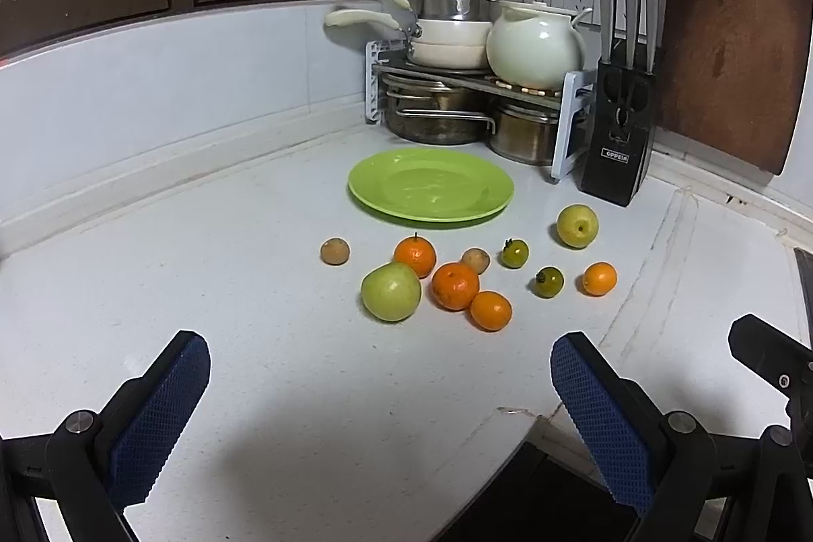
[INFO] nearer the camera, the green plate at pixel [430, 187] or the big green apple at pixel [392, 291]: big green apple
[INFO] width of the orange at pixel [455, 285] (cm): 4.0
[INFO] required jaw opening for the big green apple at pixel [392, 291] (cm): 5.1
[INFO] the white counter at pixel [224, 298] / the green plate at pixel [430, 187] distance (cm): 31.7
